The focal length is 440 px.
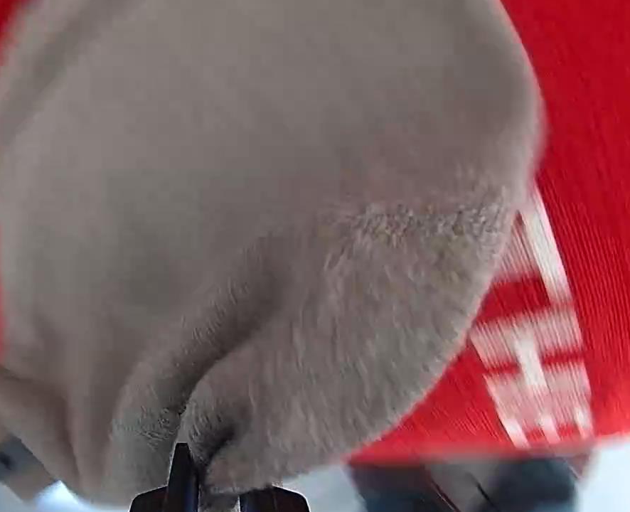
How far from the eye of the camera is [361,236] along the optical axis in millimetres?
102

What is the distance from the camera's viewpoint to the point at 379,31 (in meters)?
0.12

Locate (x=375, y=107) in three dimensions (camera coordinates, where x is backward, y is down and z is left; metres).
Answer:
(-0.118, -0.042, -0.018)

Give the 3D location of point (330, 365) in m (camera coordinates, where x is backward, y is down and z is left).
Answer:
(-0.099, 0.025, -0.004)

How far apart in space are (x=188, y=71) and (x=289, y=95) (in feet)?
0.15

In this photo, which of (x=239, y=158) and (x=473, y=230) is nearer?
(x=473, y=230)

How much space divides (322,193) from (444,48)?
0.180ft

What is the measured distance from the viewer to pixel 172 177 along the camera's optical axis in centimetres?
15.3

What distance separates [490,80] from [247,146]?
77 millimetres

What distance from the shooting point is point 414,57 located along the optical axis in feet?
0.36

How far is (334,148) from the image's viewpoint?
123mm

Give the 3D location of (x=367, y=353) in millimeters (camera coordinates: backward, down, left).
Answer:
(-96, 21, -12)

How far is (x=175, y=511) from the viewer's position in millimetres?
73

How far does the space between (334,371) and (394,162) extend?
0.178ft

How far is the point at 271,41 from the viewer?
13.3cm

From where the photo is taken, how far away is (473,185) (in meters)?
0.10

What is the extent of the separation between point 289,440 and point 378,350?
1.18 inches

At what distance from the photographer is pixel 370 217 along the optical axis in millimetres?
104

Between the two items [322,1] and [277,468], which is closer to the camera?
[277,468]

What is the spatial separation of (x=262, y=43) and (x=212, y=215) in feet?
0.20

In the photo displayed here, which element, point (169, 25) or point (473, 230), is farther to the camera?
point (169, 25)
